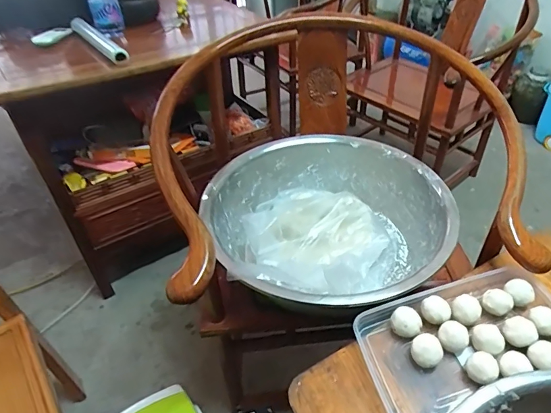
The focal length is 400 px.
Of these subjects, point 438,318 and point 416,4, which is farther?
point 416,4

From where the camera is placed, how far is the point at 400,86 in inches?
66.07

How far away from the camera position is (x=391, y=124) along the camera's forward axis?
6.070 feet

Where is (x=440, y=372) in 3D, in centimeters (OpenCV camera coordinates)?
(23.5, 23.6, 54.4)

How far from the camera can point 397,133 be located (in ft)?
5.806

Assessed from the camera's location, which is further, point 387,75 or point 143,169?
point 387,75

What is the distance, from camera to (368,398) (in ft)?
1.752

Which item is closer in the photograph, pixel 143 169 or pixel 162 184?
pixel 162 184

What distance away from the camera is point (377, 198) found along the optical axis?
3.162 ft

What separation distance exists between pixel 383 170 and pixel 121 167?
759mm

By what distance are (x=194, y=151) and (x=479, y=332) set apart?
3.126ft

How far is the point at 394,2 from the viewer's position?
2.249 metres

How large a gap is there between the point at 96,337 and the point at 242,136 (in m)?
0.739

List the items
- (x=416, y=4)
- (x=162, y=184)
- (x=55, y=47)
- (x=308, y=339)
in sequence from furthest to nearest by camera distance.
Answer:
1. (x=416, y=4)
2. (x=55, y=47)
3. (x=308, y=339)
4. (x=162, y=184)

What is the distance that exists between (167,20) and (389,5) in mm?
1580

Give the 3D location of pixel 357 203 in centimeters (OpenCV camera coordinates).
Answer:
(18.3, -0.7, 86.4)

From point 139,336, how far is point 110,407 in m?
0.189

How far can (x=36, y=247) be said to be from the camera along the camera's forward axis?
151.4 centimetres

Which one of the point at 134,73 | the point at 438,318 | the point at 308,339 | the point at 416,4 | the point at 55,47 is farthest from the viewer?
the point at 416,4

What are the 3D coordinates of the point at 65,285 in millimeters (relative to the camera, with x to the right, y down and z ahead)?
(-660, 249, 1356)

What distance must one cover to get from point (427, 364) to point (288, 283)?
227 mm

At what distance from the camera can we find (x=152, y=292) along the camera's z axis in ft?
4.384

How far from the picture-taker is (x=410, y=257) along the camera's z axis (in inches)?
33.42
